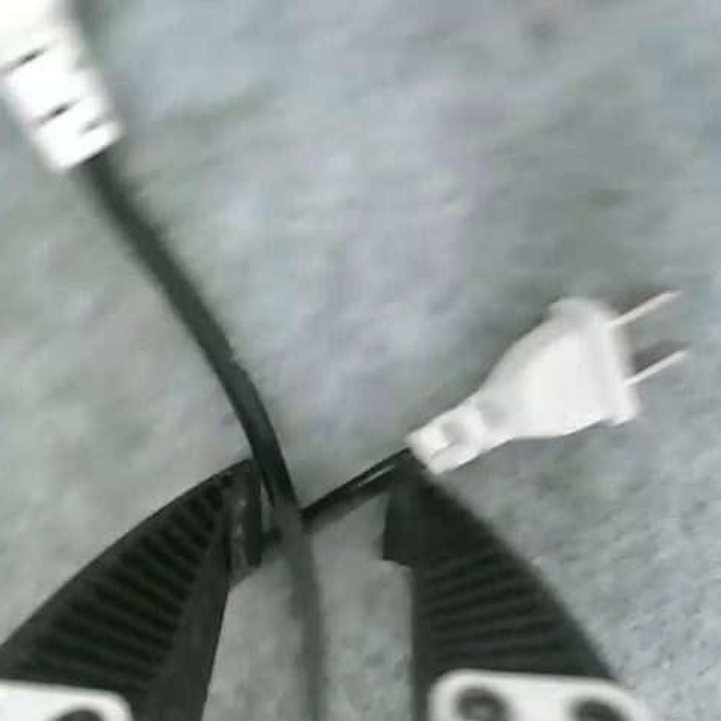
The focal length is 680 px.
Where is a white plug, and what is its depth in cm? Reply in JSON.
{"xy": [567, 378], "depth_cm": 12.8}
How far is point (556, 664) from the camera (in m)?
0.08
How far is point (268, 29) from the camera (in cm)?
10.1
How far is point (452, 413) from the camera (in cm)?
13.3
